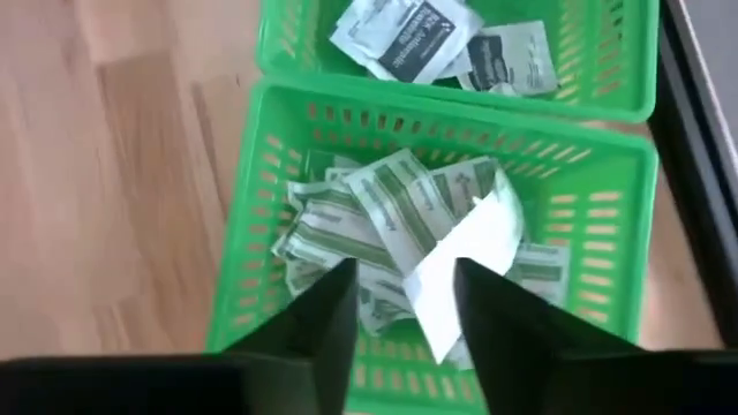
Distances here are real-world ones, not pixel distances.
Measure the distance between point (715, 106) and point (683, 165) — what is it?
3.2 centimetres

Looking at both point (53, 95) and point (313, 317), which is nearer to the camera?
point (313, 317)

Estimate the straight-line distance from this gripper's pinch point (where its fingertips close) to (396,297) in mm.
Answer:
53

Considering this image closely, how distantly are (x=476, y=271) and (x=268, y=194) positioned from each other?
88mm

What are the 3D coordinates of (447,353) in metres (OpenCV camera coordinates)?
(0.029, 0.058, 0.146)

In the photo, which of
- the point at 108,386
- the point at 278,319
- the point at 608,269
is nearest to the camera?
the point at 108,386

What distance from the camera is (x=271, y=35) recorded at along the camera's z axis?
136mm

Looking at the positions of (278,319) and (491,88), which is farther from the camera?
(491,88)

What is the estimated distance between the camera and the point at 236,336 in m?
0.133

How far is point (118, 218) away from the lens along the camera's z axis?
0.594 ft

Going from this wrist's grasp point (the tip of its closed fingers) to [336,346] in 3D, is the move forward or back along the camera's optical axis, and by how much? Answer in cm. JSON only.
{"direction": "back", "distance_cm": 3.5}

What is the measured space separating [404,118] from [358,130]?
0.026m

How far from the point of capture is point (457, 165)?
16.3 cm

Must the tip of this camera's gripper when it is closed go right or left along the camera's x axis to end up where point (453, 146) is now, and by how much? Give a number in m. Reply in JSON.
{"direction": "right", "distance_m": 0.024}

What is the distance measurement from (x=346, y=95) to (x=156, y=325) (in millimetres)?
143

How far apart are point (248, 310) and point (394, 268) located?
59mm

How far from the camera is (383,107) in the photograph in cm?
13.9

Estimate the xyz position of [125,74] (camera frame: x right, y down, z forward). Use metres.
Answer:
(-0.126, -0.067, 0.186)

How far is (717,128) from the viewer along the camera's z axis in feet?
0.607

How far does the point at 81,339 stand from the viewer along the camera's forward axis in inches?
6.91

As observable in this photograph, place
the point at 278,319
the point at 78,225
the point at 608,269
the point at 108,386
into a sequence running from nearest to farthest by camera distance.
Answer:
the point at 108,386 → the point at 278,319 → the point at 608,269 → the point at 78,225

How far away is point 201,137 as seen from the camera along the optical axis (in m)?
0.186

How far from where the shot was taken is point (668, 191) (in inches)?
7.81

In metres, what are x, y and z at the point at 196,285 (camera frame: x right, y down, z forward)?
(-0.087, 0.039, 0.181)

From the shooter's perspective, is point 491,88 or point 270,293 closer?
point 270,293

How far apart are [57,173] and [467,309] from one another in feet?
0.669

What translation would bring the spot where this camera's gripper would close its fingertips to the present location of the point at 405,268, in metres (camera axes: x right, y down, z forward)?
(0.001, 0.005, 0.035)
